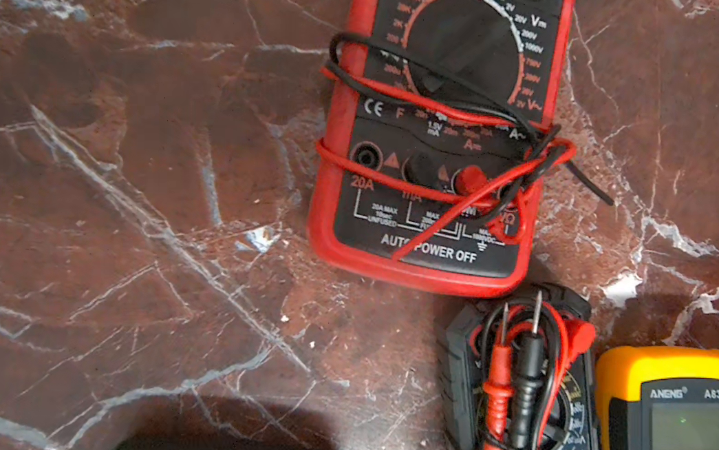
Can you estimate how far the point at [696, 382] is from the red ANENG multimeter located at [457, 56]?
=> It comes to 167 millimetres.
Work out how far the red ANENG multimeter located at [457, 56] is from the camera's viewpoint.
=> Somewhere near 167 millimetres.
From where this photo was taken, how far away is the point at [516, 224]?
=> That's 171 millimetres.
